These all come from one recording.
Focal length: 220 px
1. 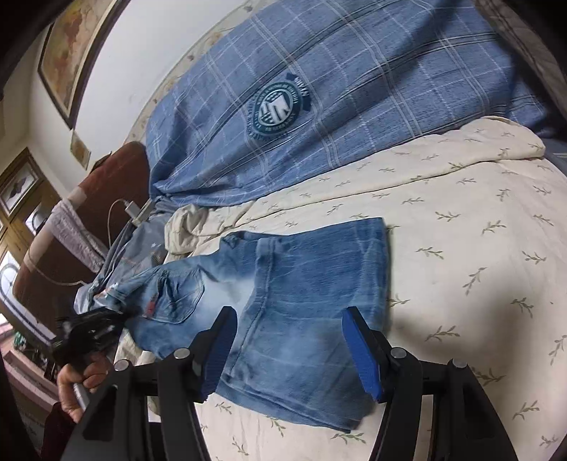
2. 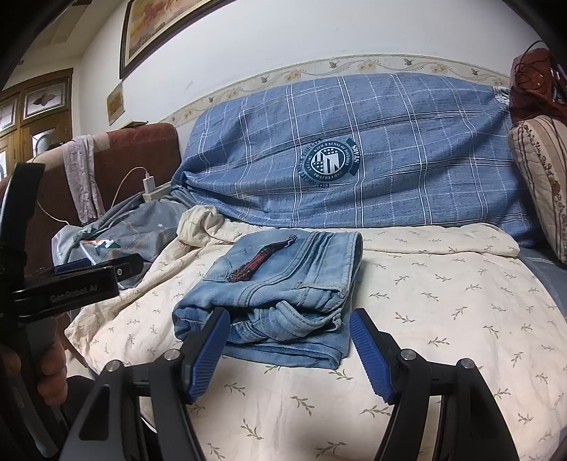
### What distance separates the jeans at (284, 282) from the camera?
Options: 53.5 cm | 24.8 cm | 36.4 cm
24.8 cm

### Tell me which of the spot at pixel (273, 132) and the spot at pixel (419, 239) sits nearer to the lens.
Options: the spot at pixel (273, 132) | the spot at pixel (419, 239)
the spot at pixel (419, 239)

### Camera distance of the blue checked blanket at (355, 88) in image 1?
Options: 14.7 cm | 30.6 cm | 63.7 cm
30.6 cm

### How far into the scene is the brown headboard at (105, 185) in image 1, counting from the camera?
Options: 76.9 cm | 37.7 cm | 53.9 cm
76.9 cm

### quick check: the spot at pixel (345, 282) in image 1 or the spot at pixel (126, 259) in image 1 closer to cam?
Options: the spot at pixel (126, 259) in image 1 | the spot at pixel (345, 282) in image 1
the spot at pixel (345, 282) in image 1

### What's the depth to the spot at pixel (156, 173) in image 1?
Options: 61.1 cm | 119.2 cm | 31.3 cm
61.1 cm

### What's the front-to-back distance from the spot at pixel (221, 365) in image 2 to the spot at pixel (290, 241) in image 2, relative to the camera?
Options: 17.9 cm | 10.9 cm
10.9 cm

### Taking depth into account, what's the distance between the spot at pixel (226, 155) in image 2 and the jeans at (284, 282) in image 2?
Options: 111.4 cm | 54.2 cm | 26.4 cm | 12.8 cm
54.2 cm

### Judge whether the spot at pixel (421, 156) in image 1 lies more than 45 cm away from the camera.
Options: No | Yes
No

